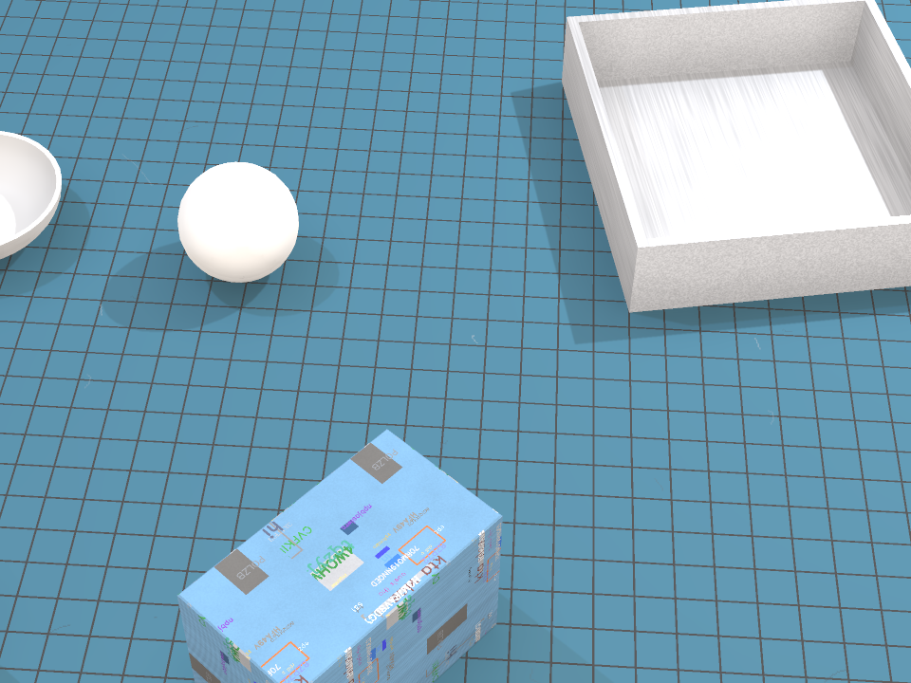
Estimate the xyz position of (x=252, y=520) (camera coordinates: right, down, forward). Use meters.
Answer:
(-0.101, 0.089, 0.802)

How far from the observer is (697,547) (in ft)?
2.606

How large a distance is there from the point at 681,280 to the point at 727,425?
0.090 m

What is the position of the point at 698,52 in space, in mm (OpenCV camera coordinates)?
(155, -184, 1029)

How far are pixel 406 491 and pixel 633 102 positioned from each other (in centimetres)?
40.4

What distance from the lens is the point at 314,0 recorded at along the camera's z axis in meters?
1.095

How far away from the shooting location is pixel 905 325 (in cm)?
89.7

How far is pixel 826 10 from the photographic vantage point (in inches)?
40.11

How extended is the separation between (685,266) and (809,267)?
7.3cm

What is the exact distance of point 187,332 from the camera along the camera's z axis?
0.887 metres

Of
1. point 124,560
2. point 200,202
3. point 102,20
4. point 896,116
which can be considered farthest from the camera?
point 102,20

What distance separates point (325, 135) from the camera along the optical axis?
1001mm

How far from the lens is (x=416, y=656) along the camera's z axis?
2.328 ft

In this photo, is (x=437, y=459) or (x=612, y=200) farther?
(x=612, y=200)

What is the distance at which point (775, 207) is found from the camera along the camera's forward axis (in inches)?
37.67

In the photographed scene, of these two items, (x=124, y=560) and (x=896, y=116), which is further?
(x=896, y=116)

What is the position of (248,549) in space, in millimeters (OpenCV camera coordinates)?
(-88, 88, 685)

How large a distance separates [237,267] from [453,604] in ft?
0.843

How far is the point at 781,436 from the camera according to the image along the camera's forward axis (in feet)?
2.764

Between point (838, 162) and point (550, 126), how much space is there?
17.7 centimetres

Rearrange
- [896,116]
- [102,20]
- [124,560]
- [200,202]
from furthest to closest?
[102,20], [896,116], [200,202], [124,560]

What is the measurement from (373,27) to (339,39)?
0.026 m

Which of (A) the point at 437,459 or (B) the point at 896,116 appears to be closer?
(A) the point at 437,459
